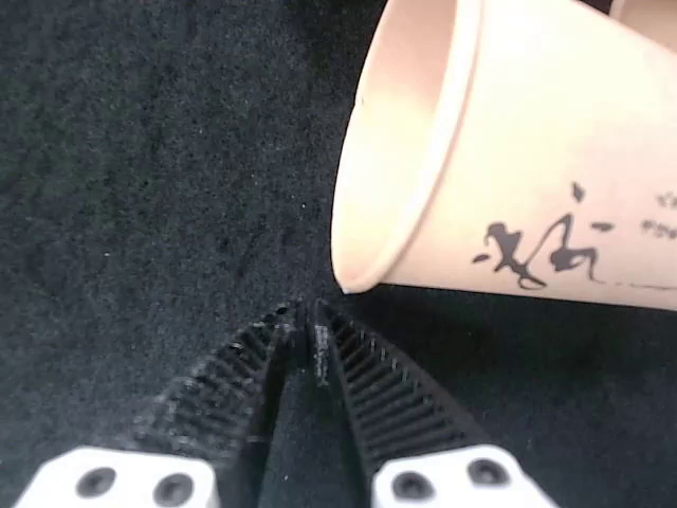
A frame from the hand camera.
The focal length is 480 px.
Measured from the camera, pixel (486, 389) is 141 millimetres away.
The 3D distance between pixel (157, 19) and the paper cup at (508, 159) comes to 125 millimetres.
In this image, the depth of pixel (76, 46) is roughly 143 millimetres.
